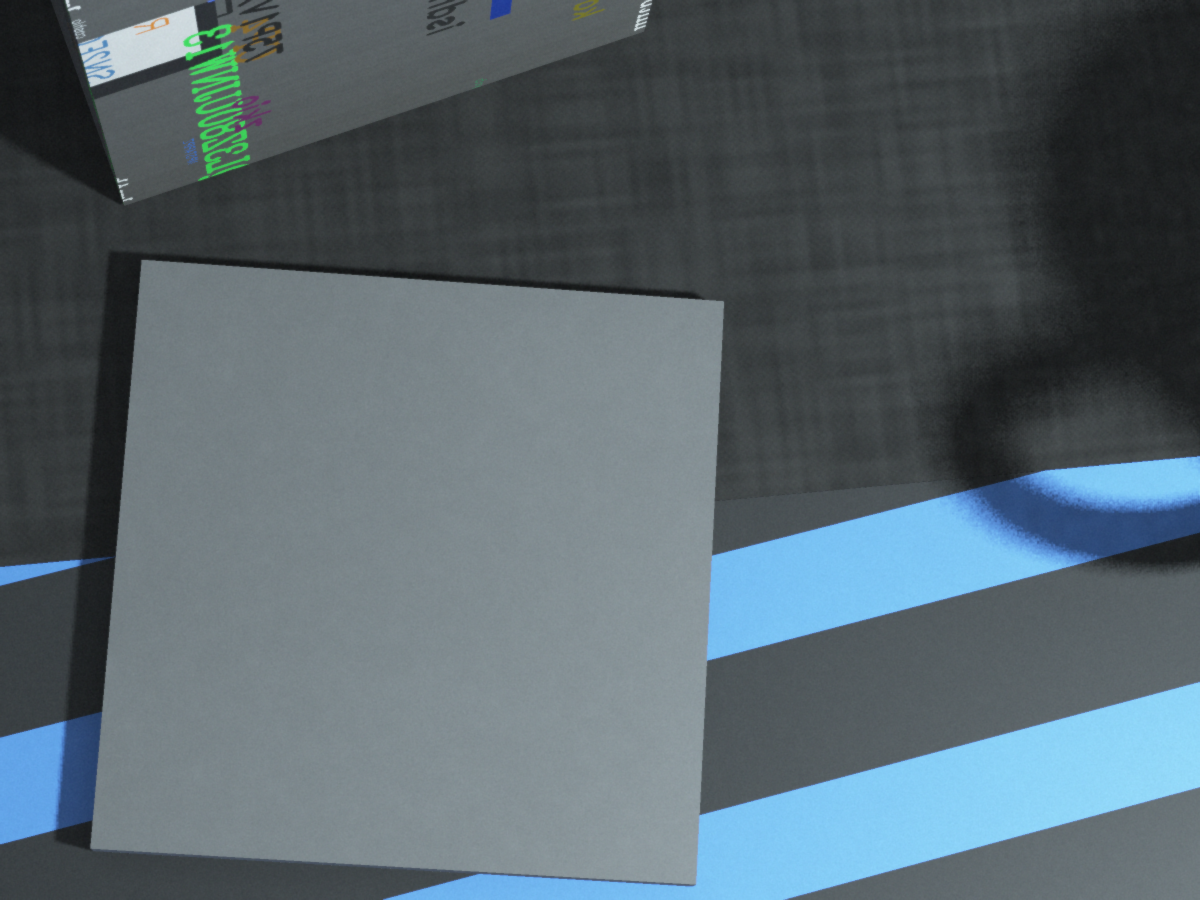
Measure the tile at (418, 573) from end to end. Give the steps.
Real span ≈ 9.8 cm
Edge pixels: (116, 555), (709, 592)
Span in the image = sqrt((709 - 116)^2 + (592 - 555)^2) = 594 px
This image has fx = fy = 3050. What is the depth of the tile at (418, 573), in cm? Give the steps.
Depth = focal length * real span / span in the image = 3050 * 9.8 / 594 = 50.3 cm
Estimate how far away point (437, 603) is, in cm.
50.2
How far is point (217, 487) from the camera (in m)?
0.503
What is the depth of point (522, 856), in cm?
49.5
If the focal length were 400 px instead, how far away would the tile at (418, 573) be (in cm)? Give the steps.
Depth = focal length * real span / span in the image = 400 * 9.8 / 594 = 6.6 cm
